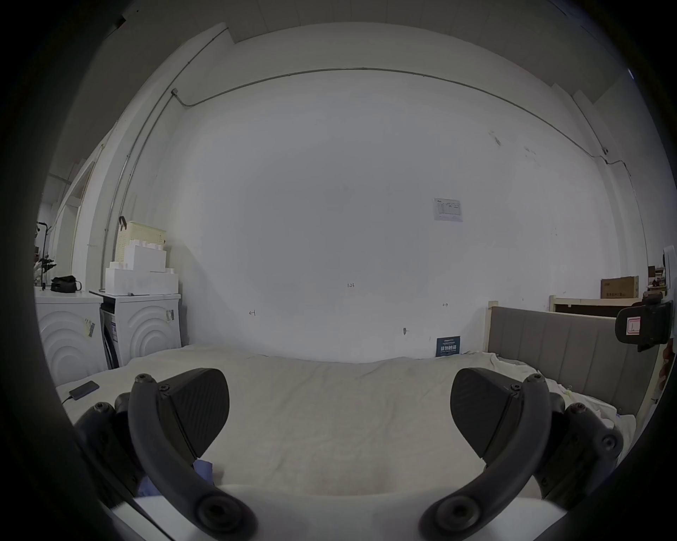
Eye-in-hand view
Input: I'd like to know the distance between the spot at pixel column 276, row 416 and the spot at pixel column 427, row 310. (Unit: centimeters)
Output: 101.7 centimeters
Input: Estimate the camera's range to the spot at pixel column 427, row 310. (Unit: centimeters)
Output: 116.1 centimeters
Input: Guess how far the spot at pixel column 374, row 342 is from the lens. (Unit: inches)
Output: 45.8 inches
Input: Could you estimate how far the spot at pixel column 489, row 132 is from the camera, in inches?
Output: 48.3 inches
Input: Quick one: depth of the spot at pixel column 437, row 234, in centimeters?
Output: 119.3 centimeters
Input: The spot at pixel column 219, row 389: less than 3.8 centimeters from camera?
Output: no
